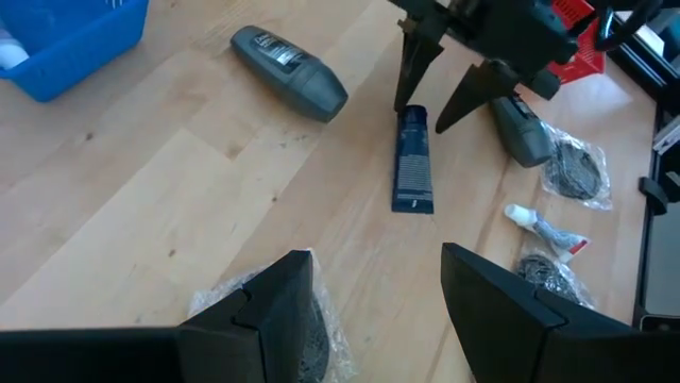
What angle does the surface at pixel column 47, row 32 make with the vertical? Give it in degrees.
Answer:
89
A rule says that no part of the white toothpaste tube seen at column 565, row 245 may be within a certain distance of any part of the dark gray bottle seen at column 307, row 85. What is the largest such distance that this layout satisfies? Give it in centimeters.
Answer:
20.5
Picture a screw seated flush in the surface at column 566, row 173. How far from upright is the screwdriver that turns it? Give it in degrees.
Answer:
5
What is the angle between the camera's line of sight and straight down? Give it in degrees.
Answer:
28
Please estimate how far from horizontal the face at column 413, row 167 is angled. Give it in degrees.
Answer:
15
